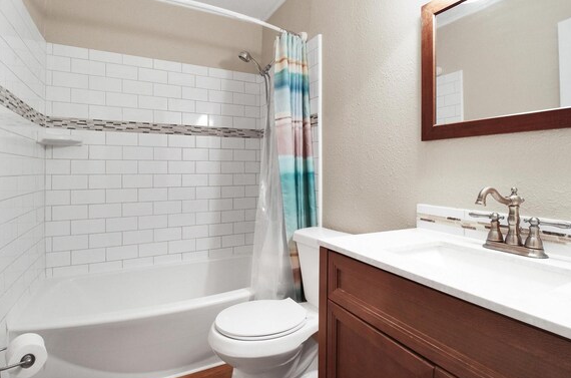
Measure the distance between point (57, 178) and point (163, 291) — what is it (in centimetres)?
104

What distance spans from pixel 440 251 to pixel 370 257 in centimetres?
38

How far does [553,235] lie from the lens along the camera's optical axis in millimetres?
883

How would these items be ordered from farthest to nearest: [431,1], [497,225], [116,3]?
1. [116,3]
2. [431,1]
3. [497,225]

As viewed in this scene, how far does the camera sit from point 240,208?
2648 millimetres

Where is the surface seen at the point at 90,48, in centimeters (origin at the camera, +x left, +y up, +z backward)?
(133, 96, -211)

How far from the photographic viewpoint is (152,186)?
2.31 metres

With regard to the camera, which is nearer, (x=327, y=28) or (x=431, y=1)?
(x=431, y=1)

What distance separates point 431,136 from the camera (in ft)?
3.99

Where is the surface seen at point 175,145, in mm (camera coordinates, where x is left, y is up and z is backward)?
(837, 331, -2370)

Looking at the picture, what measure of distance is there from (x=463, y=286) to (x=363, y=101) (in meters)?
1.13

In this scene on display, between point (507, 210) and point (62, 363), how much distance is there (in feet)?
6.50

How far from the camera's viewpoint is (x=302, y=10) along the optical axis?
207cm

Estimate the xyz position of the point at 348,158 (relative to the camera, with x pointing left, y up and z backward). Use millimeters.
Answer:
(-340, 164, -1680)

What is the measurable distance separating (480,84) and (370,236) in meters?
0.65

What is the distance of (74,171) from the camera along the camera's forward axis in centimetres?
208

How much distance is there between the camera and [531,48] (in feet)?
3.10

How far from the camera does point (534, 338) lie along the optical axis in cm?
51

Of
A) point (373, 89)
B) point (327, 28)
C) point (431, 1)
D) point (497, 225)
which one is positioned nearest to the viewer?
point (497, 225)

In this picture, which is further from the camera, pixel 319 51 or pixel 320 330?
pixel 319 51

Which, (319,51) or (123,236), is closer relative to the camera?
(319,51)

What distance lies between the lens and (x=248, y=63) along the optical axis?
8.71 feet

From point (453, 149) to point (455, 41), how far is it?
0.40 meters
